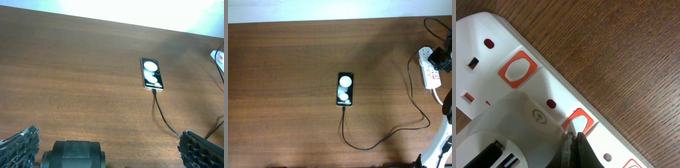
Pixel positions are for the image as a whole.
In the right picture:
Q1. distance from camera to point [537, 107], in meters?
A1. Around 0.094 meters.

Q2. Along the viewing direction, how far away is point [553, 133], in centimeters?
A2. The camera is 8.7 centimeters from point [553, 133].

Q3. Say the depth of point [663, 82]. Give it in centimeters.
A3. It's about 11.4 centimeters away.

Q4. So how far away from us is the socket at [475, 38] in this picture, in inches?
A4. Roughly 4.0 inches.

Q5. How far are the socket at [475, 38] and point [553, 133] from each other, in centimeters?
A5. Somewhere around 8.0 centimeters.

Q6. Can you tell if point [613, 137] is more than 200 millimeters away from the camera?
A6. No.

